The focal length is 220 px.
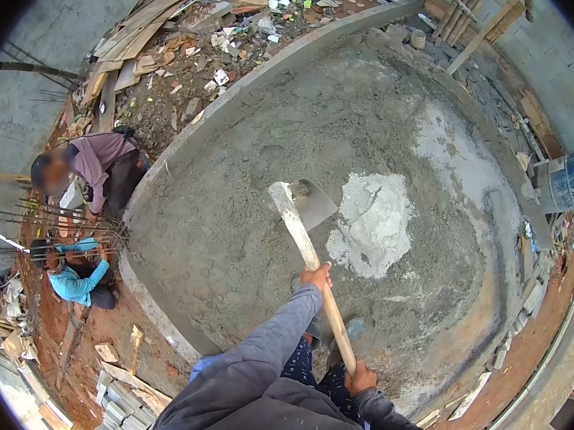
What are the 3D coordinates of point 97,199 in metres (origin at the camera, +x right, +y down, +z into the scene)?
(-1.129, -0.100, 0.944)

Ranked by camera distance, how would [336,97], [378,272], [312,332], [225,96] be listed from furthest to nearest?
[336,97] → [225,96] → [378,272] → [312,332]

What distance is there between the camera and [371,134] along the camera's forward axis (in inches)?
49.68

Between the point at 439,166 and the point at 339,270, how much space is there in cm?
103.5

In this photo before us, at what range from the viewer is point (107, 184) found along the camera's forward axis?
1.116 metres

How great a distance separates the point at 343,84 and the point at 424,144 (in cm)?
73.5

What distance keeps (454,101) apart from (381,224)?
137.0 centimetres

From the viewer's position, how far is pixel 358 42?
1362mm

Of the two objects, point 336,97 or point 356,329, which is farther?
point 336,97

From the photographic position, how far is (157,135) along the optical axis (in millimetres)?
1373

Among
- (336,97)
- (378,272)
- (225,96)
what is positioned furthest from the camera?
(336,97)

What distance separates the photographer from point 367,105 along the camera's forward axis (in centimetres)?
133.3

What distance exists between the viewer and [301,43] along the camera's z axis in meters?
1.170

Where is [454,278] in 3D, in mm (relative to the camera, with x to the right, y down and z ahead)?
(1055, 395, 1051)

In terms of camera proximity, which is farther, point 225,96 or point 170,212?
point 170,212

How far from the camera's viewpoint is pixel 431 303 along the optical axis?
43.18 inches

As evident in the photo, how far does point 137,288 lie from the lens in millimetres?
1134

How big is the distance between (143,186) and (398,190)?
1.572 m

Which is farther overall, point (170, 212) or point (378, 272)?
point (170, 212)

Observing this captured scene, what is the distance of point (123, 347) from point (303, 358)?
1884mm

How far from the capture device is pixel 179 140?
119.5 cm

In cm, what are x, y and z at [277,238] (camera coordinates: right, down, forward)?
(-4.9, 12.2, 112.8)

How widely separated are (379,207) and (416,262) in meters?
0.414
